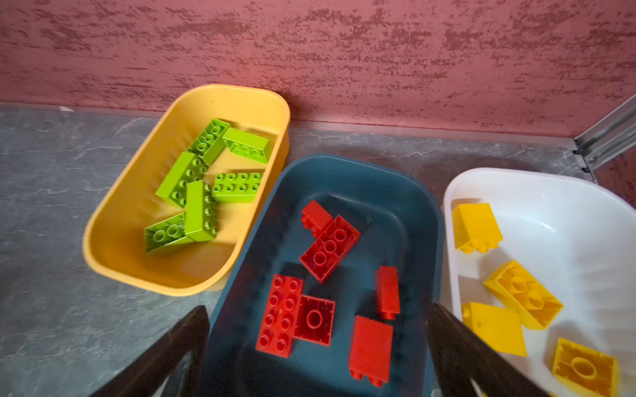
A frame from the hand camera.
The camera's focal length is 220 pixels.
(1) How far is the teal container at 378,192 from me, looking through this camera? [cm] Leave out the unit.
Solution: 25.4
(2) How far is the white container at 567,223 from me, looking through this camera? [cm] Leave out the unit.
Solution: 23.6
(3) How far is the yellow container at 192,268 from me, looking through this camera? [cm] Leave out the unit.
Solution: 25.8
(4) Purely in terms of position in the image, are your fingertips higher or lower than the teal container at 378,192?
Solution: lower
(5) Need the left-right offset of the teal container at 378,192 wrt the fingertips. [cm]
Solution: 7.6 to the right
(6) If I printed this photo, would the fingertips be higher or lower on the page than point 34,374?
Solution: higher
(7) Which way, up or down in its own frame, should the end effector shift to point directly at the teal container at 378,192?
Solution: down
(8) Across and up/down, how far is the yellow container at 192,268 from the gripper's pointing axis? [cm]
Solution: 13.8 to the left, 10.2 down
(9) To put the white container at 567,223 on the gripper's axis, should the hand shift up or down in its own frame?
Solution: down
